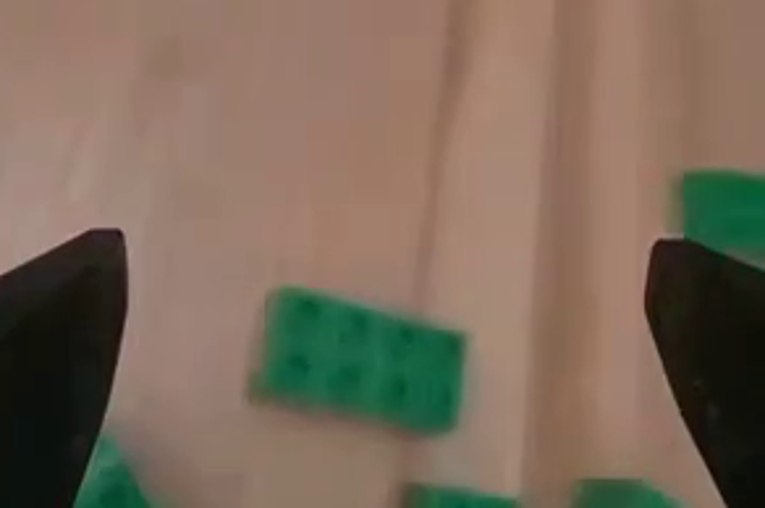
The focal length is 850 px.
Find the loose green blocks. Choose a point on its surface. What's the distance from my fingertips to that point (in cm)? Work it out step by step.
Where the fingertips would meet: at (392, 289), depth ≈ 11.0 cm
Loose green blocks: at (362, 354), depth ≈ 25.8 cm
Ahead = object depth - fingertip depth = 25.8 - 11.0 = 14.8 cm
Right of the fingertips ≈ 0.5 cm
Down from the fingertips ≈ 4.6 cm
Straight-line distance = sqrt(ahead^2 + right^2 + down^2) = sqrt(14.8^2 + 0.5^2 + 4.6^2) = 15.5 cm
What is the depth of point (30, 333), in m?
0.079
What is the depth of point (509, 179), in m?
0.321
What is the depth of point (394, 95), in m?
0.317
